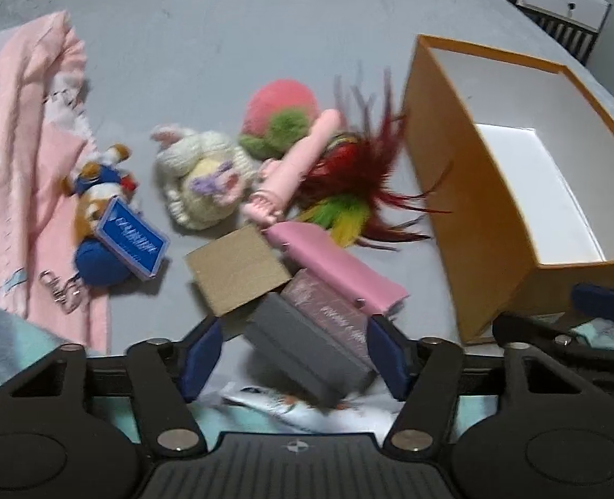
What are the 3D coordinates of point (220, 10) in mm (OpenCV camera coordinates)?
(-169, -471, 671)

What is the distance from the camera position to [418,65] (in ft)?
1.216

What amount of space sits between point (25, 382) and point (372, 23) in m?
0.799

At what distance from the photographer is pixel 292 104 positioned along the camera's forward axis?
0.371 meters

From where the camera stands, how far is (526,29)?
2.800 feet

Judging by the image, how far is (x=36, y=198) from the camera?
309 mm

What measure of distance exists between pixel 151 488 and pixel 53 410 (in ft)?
0.094

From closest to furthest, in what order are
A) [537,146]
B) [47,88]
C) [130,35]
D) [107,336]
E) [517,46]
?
[107,336] → [47,88] → [537,146] → [130,35] → [517,46]

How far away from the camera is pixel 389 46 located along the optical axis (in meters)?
0.627

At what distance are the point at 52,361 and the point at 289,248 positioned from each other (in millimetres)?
207

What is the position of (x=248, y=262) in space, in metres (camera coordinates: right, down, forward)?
(-0.042, 0.010, 0.284)

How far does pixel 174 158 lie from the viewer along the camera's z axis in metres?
0.301

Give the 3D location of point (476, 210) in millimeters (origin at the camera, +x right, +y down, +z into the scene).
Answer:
(129, -28, 282)

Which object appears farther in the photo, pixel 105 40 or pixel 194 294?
pixel 105 40

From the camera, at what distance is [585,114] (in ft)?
1.141

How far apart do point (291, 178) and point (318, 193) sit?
0.027 meters

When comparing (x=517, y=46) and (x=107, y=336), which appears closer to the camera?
(x=107, y=336)

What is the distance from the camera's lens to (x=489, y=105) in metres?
0.408

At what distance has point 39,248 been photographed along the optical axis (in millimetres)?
293

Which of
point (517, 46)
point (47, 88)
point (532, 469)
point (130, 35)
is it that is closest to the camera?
point (532, 469)

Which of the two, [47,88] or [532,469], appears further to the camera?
[47,88]

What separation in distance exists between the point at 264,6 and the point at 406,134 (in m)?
0.496

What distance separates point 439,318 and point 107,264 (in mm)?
266
